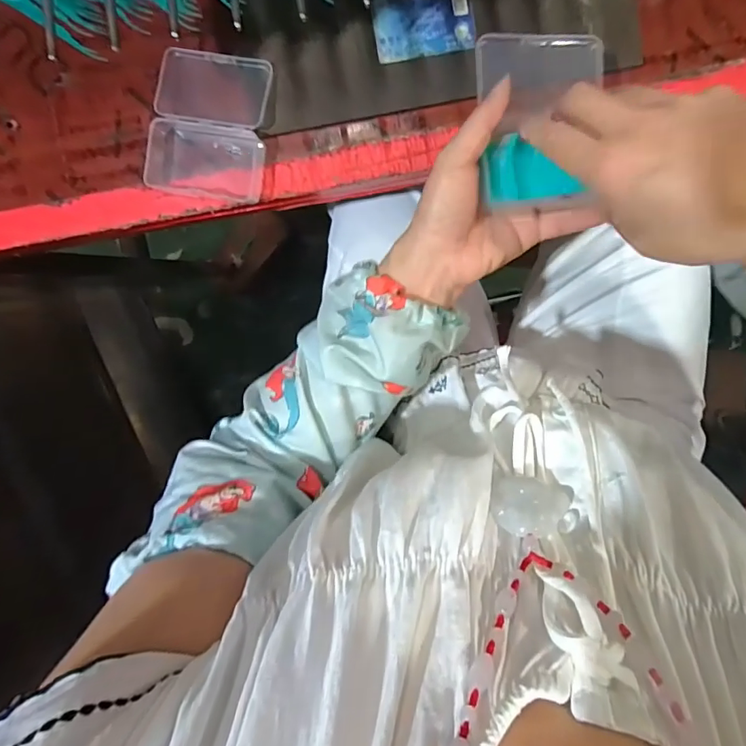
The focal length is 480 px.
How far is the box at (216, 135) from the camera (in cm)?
36.3
